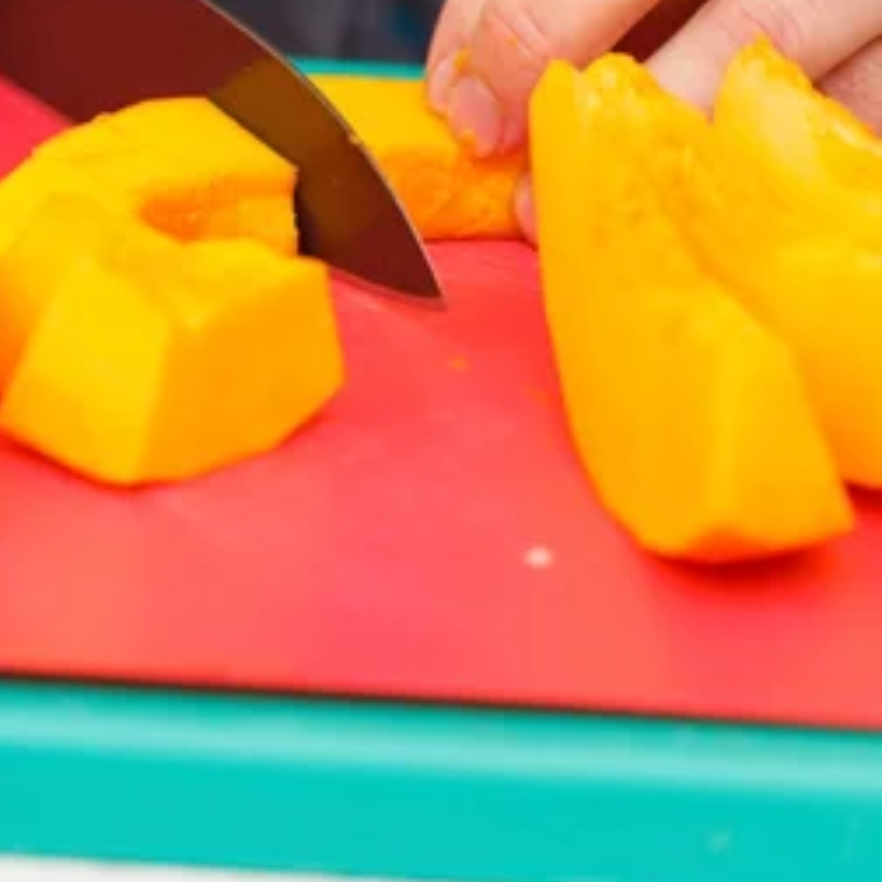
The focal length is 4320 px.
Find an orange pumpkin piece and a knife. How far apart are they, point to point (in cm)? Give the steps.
Orange pumpkin piece: at (666, 334), depth: about 68.5 cm
Knife: at (169, 50), depth: about 81.3 cm
Gap across the image: about 8.9 cm
Depth gap = 81.3 - 68.5 = 12.8 cm
Distance = sqrt(gap across the image^2 + depth gap^2) = sqrt(8.9^2 + 12.8^2) = 15.6 cm
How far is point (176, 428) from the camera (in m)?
0.700
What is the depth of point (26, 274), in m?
0.710
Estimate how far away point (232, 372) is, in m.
0.704
